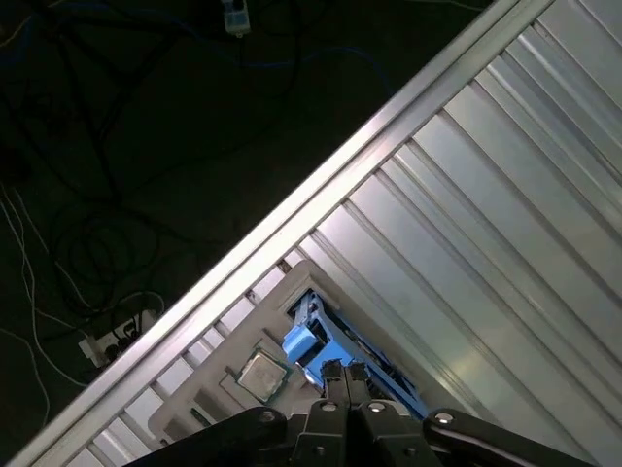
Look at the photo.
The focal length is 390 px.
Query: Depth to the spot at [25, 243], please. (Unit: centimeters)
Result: Approx. 115.1 centimeters
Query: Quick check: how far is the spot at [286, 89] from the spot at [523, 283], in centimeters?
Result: Approx. 97.7 centimeters
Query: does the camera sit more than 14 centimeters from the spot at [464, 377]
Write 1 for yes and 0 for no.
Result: 1
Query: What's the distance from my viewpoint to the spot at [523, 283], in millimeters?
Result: Approx. 346 millimeters
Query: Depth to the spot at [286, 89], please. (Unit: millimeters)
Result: Approx. 1150 millimeters
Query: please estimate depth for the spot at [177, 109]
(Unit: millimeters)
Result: Approx. 1138 millimeters
